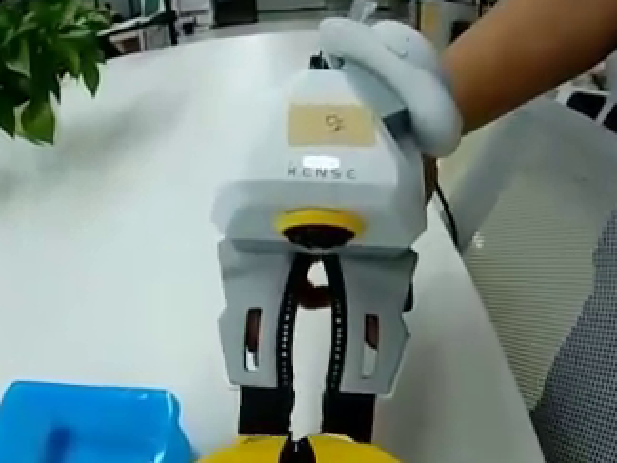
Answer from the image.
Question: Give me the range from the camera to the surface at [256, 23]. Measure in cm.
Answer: 551.9cm

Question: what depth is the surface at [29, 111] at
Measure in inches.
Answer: 19.0in

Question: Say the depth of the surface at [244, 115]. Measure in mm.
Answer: 707mm

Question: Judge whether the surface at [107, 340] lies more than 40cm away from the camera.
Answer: No

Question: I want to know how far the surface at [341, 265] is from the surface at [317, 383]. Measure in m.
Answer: 0.126m

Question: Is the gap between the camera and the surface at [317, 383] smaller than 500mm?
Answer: Yes

